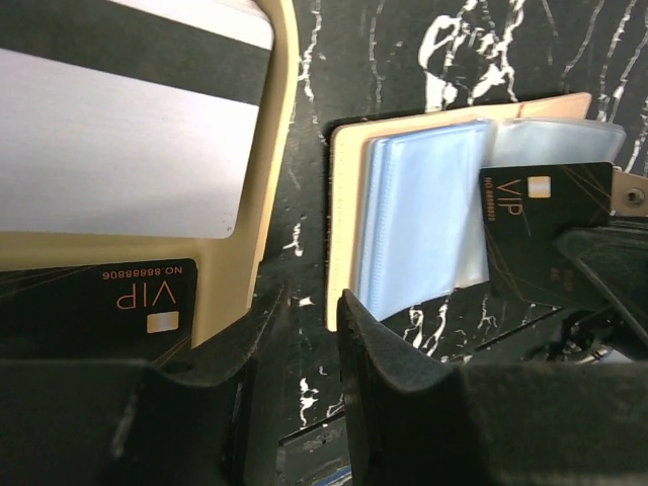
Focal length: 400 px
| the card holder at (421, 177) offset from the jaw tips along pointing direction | 5.0cm. |
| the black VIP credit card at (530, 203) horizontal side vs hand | Right. |
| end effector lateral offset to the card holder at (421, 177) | 4.6cm to the right. |
